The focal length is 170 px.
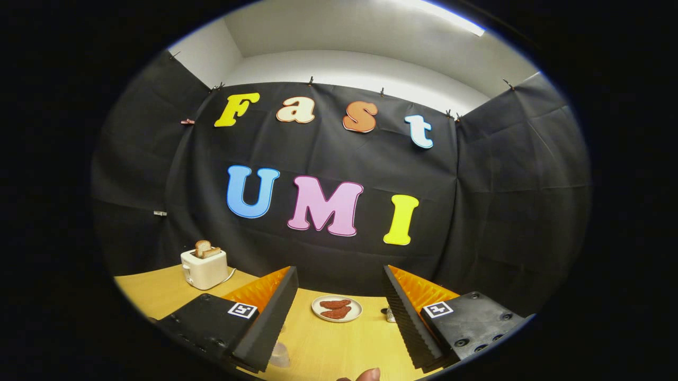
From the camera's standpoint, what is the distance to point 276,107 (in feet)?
2.834

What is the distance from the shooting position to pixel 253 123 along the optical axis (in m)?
0.848

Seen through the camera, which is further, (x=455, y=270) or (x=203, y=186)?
(x=203, y=186)

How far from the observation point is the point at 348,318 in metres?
0.477

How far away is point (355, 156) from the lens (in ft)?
2.770

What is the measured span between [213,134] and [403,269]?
1.483m

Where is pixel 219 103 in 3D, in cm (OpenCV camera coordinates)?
(-93.6, -80.7, 86.0)

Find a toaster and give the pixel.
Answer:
[204, 269]

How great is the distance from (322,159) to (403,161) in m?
0.415

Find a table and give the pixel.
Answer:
(328, 349)

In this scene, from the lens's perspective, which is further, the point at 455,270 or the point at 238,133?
the point at 238,133

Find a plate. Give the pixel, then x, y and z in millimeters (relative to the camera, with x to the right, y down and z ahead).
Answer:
(317, 311), at (-98, 491, 511)

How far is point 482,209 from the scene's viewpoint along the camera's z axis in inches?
26.29

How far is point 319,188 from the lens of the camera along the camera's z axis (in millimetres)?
818

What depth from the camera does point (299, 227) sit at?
79.6cm

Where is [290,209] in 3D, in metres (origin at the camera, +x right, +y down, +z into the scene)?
(-0.255, 0.069, 0.804)

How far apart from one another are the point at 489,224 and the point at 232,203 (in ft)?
4.318

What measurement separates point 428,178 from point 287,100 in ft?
3.208

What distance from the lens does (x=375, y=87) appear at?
96.4 cm
